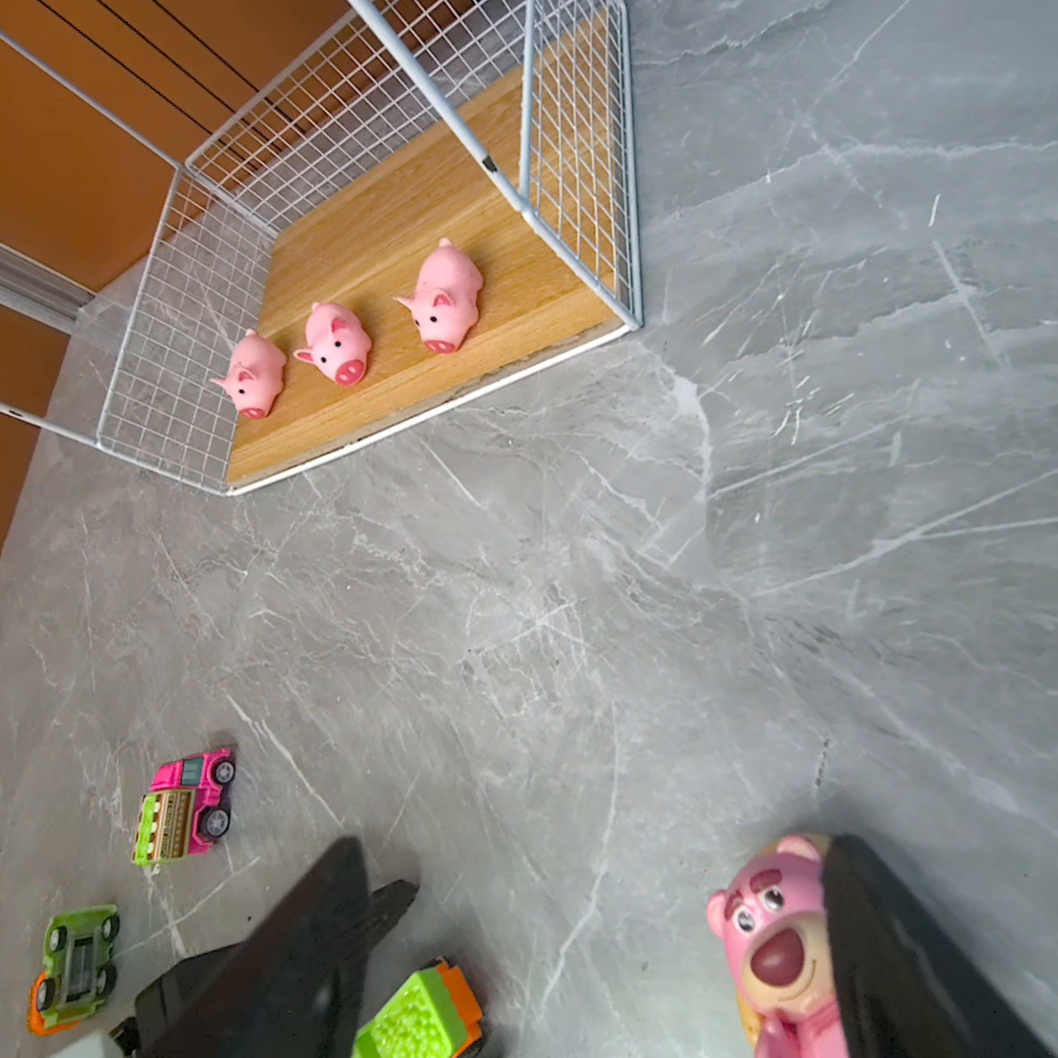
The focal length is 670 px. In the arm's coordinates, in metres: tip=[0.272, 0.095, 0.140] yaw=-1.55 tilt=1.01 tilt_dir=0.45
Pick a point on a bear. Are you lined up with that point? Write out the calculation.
Bear: pixel (774, 944)
Where the gripper would land, going straight down: (806, 836)
Offset right in the image ≈ -0.006 m
Offset up in the image ≈ -0.022 m
Image right, in the arm's axes = (cos(yaw), sin(yaw)) = (cos(-1.55), sin(-1.55)) = (0.021, -1.000)
Image up, in the arm's axes = (-sin(yaw), cos(yaw)) = (1.000, 0.021)
Move = offset right × image right + offset up × image up = -0.006 × (0.021, -1.000) + (-0.022) × (1.000, 0.021) = (-0.022, 0.006) m
New position = tip + move = (0.272, 0.095) + (-0.022, 0.006) = (0.250, 0.101) m
Distance to move = √((-0.022)² + 0.006²) = 0.023 m
Lined up (within 0.02 m)? 0.023 ≥ 0.02, so no
